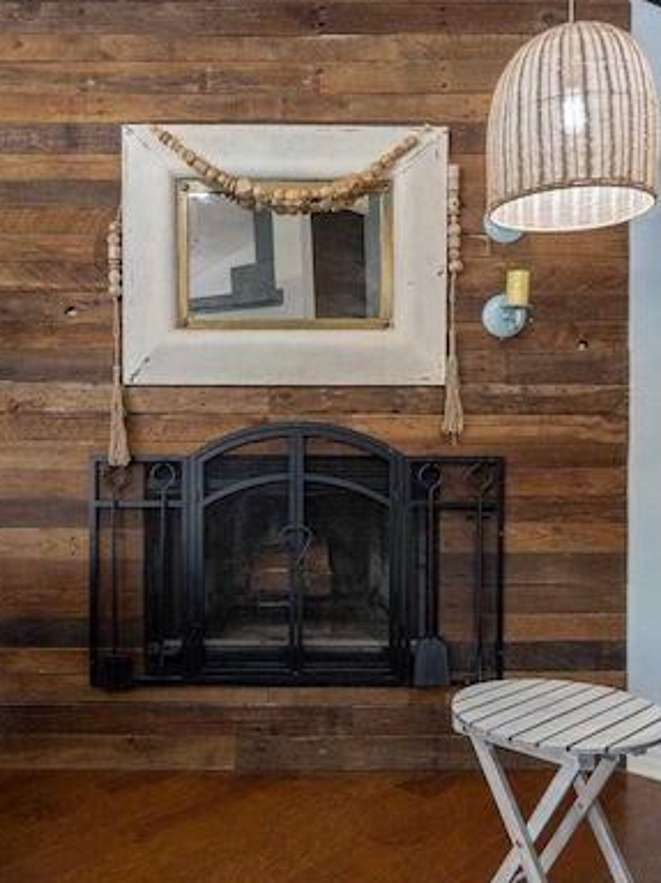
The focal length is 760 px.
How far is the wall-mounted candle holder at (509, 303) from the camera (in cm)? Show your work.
Endpoints: (530, 271), (488, 333)
Actual size ≈ 21.8 cm
Apparent size = √((530 - 488)² + (333 - 271)²) = 75 px
Distance from the camera = focal length × actual size / apparent size = 760 × 21.8 / 75 = 220.9 cm
